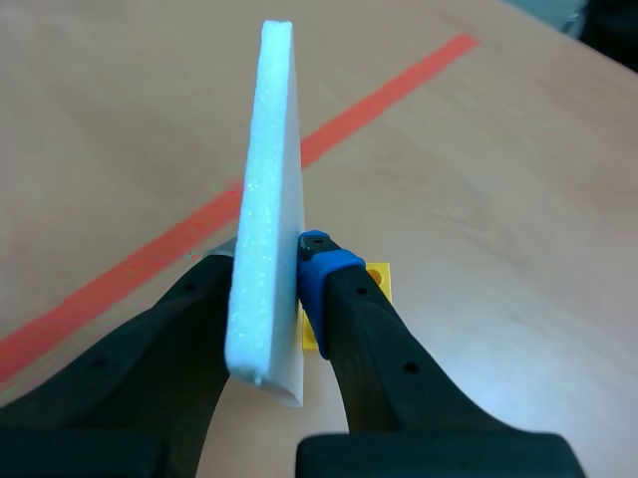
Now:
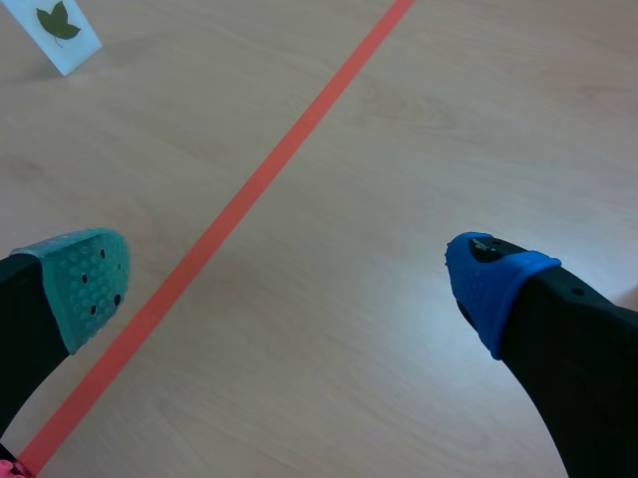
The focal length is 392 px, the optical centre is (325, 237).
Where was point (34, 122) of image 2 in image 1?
out of view
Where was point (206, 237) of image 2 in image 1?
[89, 290]
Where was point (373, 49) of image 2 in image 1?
[403, 93]
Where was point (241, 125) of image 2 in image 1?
[202, 139]
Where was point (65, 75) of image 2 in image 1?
out of view
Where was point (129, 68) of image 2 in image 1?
[84, 19]
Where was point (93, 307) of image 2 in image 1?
on the gripper
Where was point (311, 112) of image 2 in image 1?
[302, 149]
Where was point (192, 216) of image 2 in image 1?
[82, 250]
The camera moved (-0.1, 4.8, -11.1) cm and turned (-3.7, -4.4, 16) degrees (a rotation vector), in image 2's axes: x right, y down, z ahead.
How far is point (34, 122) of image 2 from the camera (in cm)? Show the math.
Match in image 1: out of view, so can't triangulate
Depth by eye ≈ 42.2 cm
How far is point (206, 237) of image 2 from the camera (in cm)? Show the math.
Match in image 1: (89, 290)
Lens distortion: small
With the camera's turn undone = (89, 290) rotated by (3.7, 4.4, -16) degrees = (149, 319)
Parallax in y = 319 - 237 = 82 px
Pixels from centre = 319 - 237 = 82 px
Depth = (focal length × move down - pixels from centre × move ahead) / parallax = (392 × 4.8 - 82 × (-11.1)) / 82 = (1881.6 - (-910.2)) / 82 = 2791.8 / 82 = 34.0 cm
